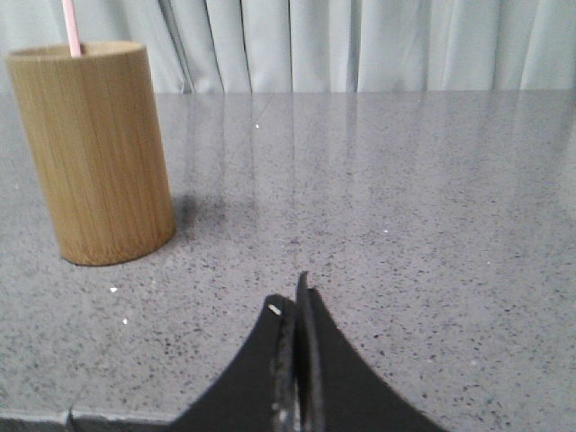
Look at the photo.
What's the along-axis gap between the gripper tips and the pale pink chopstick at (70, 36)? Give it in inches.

8.5 inches more.

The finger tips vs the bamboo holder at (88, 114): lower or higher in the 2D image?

The finger tips are lower in the 2D image.

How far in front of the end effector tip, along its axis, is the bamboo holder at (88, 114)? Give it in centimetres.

Approx. 15.7 centimetres.

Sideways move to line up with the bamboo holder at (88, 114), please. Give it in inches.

4.6 inches to the left or so.

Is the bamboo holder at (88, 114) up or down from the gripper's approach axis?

In the tool frame, the vertical direction toward the bamboo holder at (88, 114) is up.

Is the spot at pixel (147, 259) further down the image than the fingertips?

No.

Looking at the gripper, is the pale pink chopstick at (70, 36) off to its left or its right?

Left, I think.

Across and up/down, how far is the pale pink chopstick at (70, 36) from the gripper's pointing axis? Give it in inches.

Move the gripper 5.7 inches to the left and 2.8 inches up.

